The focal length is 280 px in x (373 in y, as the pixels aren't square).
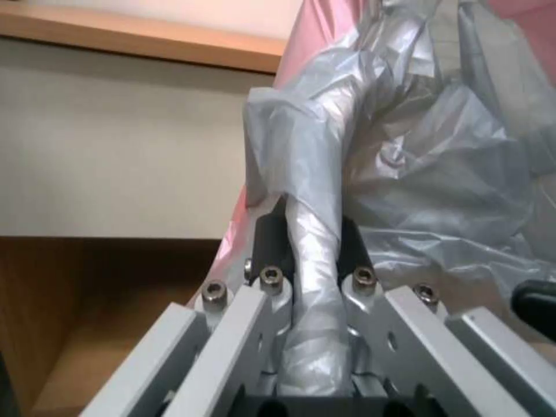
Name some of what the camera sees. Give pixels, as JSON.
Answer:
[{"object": "bag", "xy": [315, 254]}]

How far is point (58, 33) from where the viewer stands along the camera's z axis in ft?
0.640

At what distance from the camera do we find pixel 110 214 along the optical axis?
0.256 metres

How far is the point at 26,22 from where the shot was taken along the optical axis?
188 millimetres
